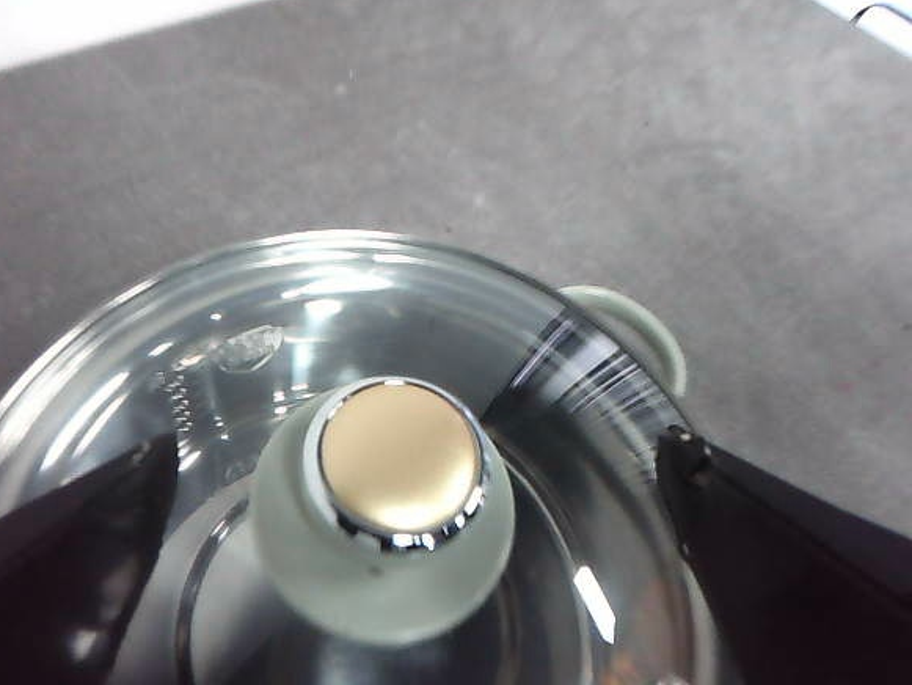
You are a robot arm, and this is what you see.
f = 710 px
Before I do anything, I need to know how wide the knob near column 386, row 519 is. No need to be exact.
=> approximately 68mm
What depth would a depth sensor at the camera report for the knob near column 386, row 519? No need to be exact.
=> approximately 172mm
